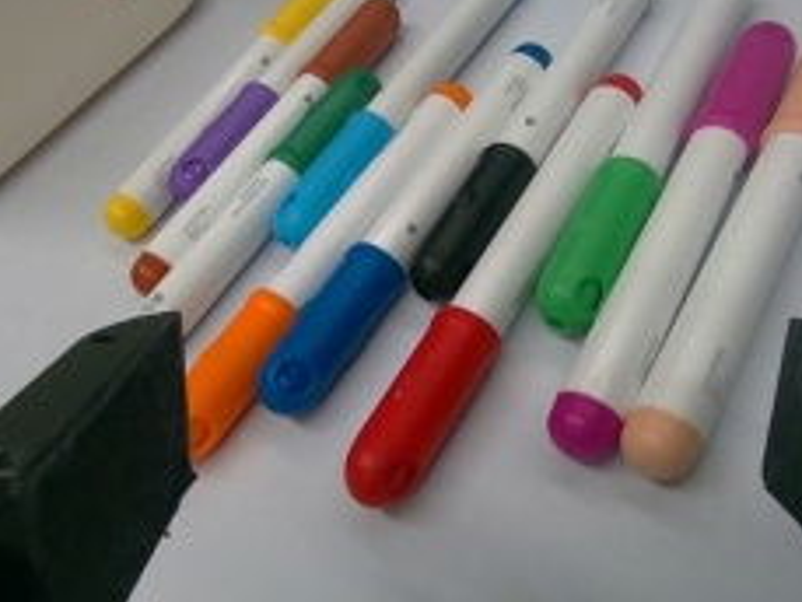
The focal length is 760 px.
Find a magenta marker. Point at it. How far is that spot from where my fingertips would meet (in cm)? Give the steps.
Where the fingertips would meet: pixel (463, 342), depth ≈ 11.2 cm
Magenta marker: pixel (667, 250), depth ≈ 17.4 cm
Ahead = object depth − fingertip depth = 17.4 − 11.2 = 6.2 cm
Right of the fingertips ≈ 5.2 cm
Down from the fingertips ≈ -1.8 cm
Distance = √(ahead² + right² + down²) = √(6.2² + 5.2² + (-1.8)²) = 8.3 cm
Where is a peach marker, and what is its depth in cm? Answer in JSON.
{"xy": [751, 250], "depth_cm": 16.9}
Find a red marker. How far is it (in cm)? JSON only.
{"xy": [485, 320], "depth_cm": 17.5}
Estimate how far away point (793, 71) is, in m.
0.211
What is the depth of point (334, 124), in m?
0.237
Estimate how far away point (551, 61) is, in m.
0.232
